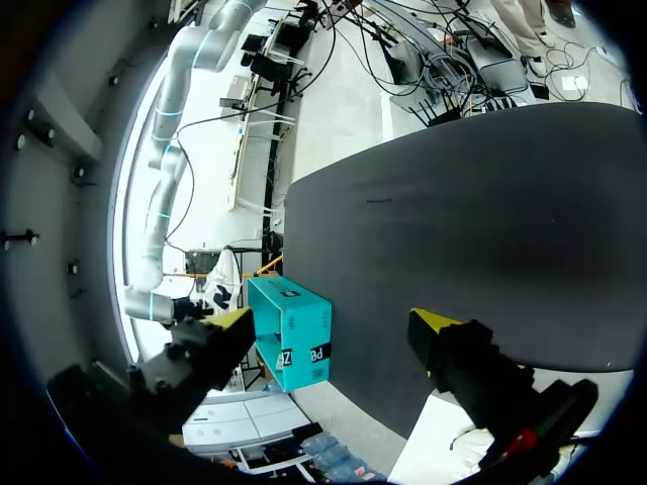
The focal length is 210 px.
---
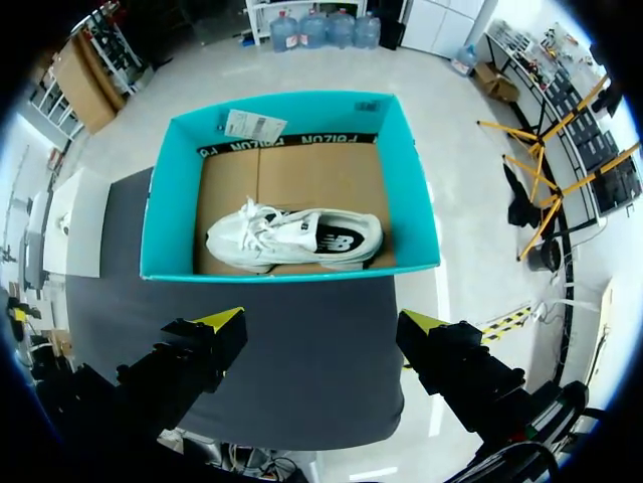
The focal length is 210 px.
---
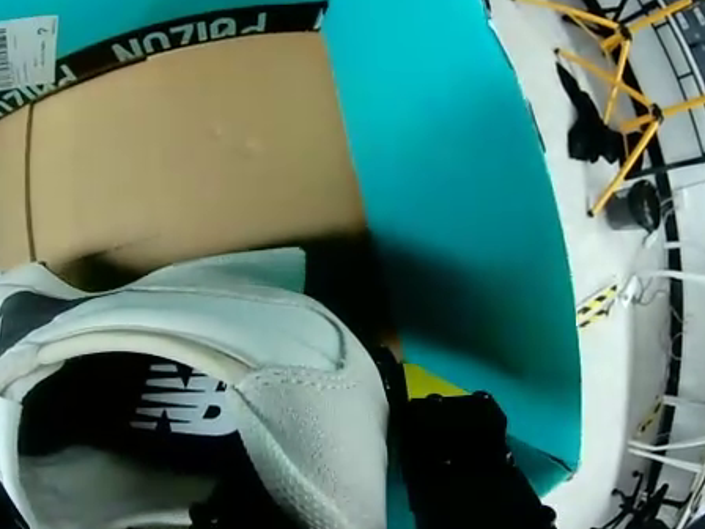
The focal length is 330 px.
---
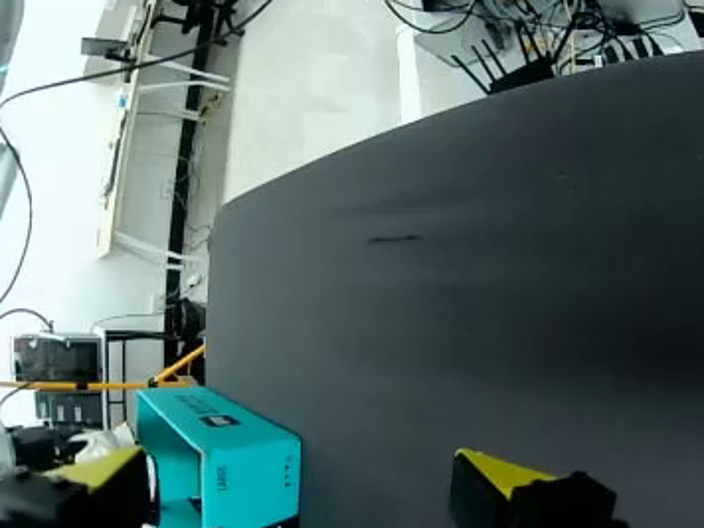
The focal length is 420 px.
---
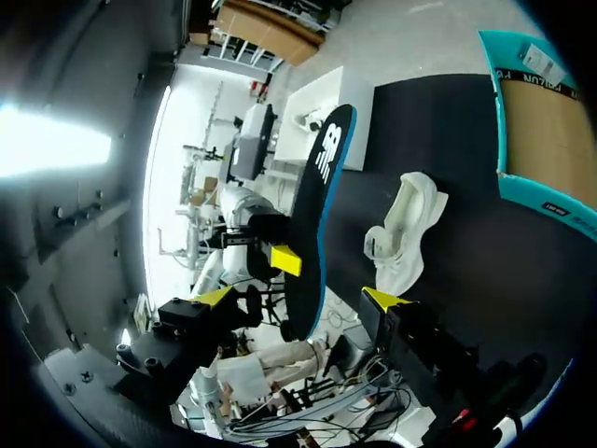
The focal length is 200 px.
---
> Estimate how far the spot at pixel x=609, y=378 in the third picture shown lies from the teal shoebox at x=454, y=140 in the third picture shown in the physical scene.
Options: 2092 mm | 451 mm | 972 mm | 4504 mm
2092 mm
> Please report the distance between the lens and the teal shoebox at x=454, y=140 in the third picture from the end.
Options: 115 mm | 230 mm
115 mm
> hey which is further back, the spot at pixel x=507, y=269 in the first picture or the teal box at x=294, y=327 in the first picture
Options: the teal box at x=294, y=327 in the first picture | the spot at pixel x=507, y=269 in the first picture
the teal box at x=294, y=327 in the first picture
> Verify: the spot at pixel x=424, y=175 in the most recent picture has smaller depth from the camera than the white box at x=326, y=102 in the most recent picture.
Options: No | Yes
Yes
